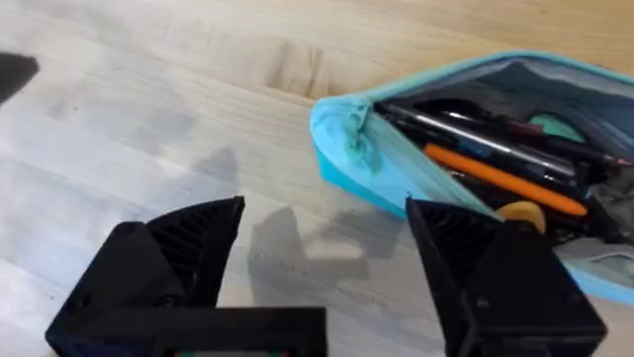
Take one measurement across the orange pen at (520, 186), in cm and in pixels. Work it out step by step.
Actual size ≈ 11.2 cm
Edge pixels: (425, 148), (585, 213)
Apparent size = √((585 - 425)² + (213 - 148)²) = 173 px
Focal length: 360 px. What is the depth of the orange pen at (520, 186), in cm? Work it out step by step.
Distance = focal length × actual size / apparent size = 360 × 11.2 / 173 = 23.3 cm
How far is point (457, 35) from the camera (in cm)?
30.3
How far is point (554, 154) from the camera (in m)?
0.245
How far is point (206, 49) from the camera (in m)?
0.337
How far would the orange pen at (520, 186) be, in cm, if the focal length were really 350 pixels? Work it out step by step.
Distance = focal length × actual size / apparent size = 350 × 11.2 / 173 = 22.7 cm
